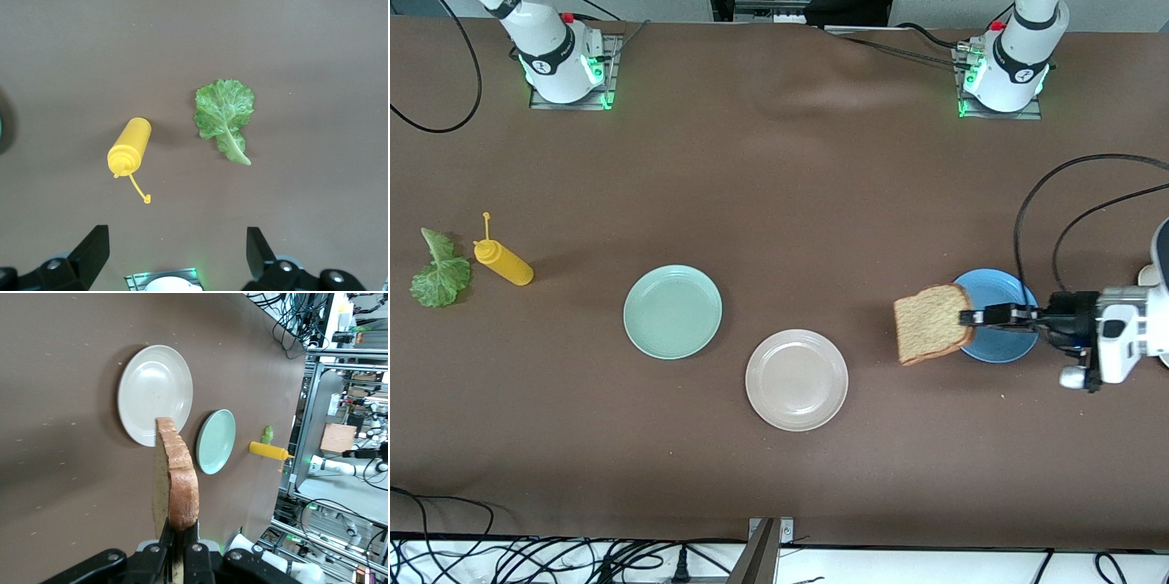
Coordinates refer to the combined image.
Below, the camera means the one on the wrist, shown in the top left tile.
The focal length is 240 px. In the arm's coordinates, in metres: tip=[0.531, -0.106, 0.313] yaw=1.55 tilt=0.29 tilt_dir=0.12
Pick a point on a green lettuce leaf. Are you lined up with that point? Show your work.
Green lettuce leaf: at (226, 115)
Where the gripper would land: (180, 113)
Offset right in the image ≈ 0.083 m
Offset up in the image ≈ 0.000 m
Image right, in the arm's axes = (cos(yaw), sin(yaw)) = (cos(1.55), sin(1.55)) = (0.021, 1.000)
Image up, in the arm's axes = (-sin(yaw), cos(yaw)) = (-1.000, 0.021)
Move = offset right × image right + offset up × image up = 0.083 × (0.021, 1.000) + 0.000 × (-1.000, 0.021) = (0.002, 0.083) m
Target = tip + move = (0.531, -0.106) + (0.002, 0.083) = (0.533, -0.023) m
Distance to move = √(0.002² + 0.083²) = 0.083 m
Lined up (within 0.02 m)? 0.083 ≥ 0.02, so no
